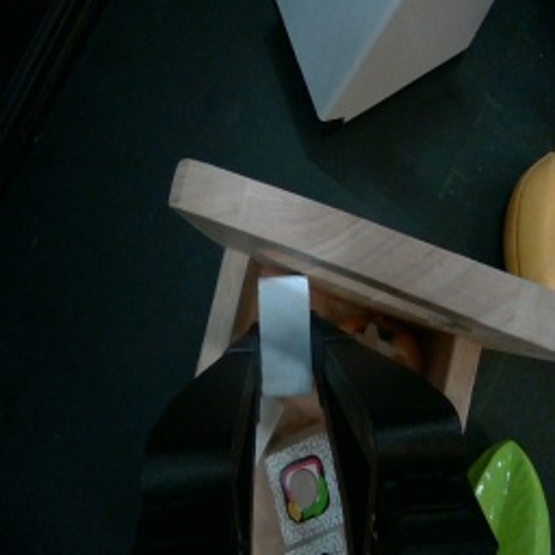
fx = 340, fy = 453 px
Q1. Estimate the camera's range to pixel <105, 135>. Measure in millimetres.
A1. Approximately 231 mm

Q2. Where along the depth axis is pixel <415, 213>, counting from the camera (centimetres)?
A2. Approximately 20.7 cm

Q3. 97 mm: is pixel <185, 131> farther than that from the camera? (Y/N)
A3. Y

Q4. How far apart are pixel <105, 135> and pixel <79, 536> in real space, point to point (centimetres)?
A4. Approximately 20.0 cm

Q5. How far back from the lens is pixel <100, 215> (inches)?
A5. Approximately 9.0 in

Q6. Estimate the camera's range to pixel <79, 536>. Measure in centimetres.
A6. Approximately 21.9 cm

